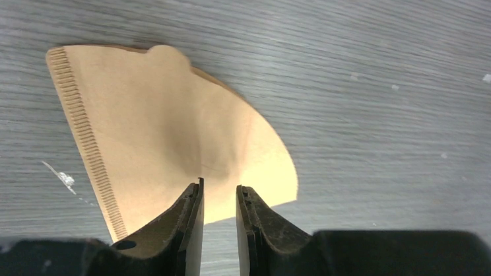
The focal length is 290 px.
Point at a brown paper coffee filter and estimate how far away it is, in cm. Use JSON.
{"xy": [167, 129], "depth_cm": 14.5}
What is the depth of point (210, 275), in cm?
21.5
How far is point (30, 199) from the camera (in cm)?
14.4
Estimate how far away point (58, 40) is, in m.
0.115
